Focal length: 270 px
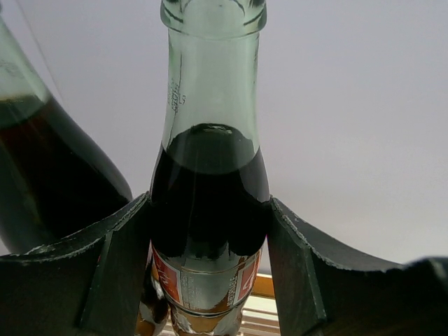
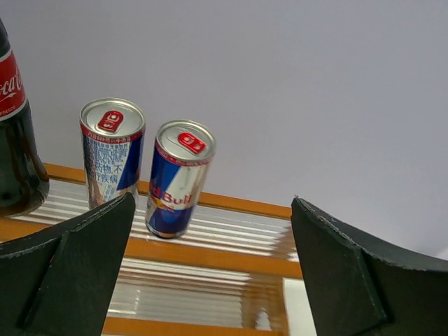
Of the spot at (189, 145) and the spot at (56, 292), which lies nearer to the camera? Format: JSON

{"answer": "spot at (56, 292)"}

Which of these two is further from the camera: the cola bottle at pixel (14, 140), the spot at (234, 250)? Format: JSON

{"answer": "spot at (234, 250)"}

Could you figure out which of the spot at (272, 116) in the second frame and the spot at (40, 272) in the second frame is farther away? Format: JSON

{"answer": "spot at (272, 116) in the second frame"}

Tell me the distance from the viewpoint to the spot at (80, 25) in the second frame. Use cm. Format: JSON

{"answer_cm": 35.6}

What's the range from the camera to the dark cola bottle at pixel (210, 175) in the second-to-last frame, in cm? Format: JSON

{"answer_cm": 10.2}

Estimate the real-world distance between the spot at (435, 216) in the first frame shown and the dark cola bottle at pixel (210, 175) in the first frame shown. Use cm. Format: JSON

{"answer_cm": 44.8}

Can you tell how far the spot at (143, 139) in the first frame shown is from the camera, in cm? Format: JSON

{"answer_cm": 37.3}

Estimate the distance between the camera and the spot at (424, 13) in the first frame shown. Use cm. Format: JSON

{"answer_cm": 23.5}

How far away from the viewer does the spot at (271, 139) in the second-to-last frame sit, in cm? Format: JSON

{"answer_cm": 34.4}

